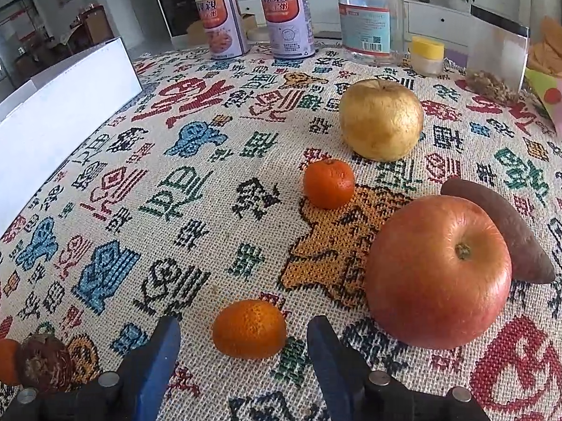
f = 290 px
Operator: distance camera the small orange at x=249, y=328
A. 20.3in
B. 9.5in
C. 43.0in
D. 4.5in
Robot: D
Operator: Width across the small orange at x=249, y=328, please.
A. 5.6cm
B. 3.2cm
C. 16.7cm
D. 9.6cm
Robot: B
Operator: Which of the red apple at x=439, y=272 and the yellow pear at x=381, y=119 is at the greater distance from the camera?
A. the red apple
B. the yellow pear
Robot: B
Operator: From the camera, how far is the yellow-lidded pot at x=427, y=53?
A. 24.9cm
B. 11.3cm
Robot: A
